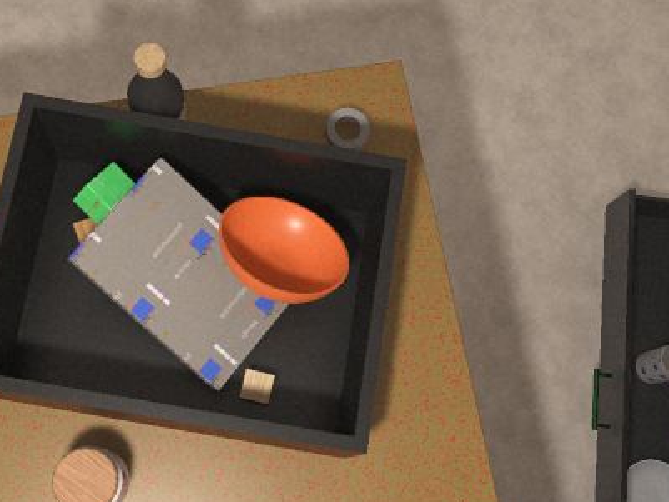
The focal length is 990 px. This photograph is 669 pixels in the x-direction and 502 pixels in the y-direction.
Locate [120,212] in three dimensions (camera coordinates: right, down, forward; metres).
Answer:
(-0.223, -0.040, 1.019)

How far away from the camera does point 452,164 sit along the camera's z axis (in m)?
2.153

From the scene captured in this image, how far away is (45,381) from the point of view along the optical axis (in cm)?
108.8

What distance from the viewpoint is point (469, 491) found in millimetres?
1120

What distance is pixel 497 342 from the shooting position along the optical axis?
6.803 ft

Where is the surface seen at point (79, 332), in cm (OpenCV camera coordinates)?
(-29.0, 9.3, 110.5)

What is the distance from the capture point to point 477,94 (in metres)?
2.198

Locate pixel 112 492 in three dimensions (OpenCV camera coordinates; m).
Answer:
(-0.219, 0.238, 0.965)

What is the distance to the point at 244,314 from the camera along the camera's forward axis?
1066mm

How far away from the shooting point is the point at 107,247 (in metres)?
1.011

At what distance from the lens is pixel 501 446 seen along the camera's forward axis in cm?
202.5

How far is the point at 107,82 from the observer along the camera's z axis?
210.4 centimetres
